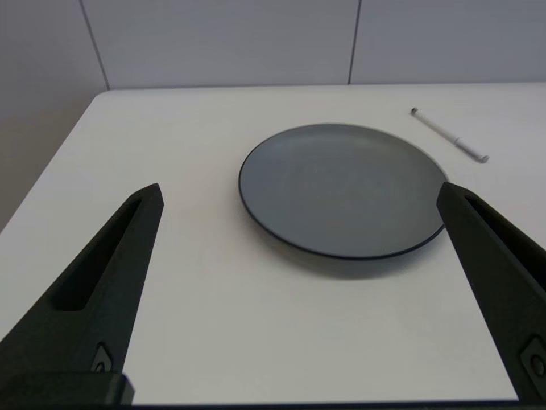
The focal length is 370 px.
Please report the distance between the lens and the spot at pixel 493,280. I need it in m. 0.091m
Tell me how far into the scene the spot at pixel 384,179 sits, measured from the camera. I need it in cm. 41.9cm
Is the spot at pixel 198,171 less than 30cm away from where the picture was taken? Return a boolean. false
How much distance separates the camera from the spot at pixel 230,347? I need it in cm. 28.3cm
